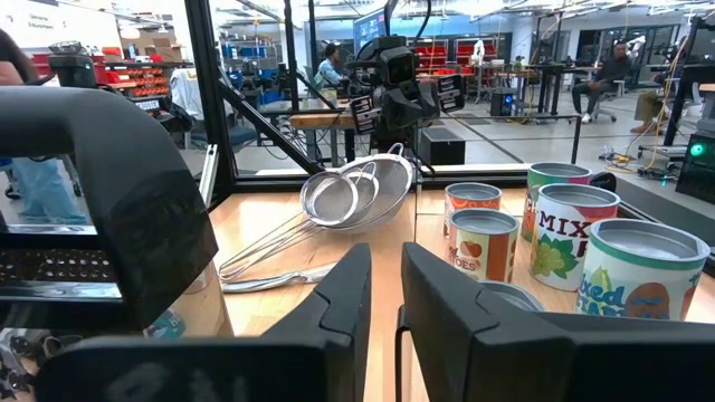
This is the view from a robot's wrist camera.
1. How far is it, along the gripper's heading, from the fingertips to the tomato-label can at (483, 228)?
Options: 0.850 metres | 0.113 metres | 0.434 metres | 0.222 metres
0.222 metres
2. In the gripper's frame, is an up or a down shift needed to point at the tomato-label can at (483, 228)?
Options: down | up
down
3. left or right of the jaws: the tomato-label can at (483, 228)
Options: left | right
right
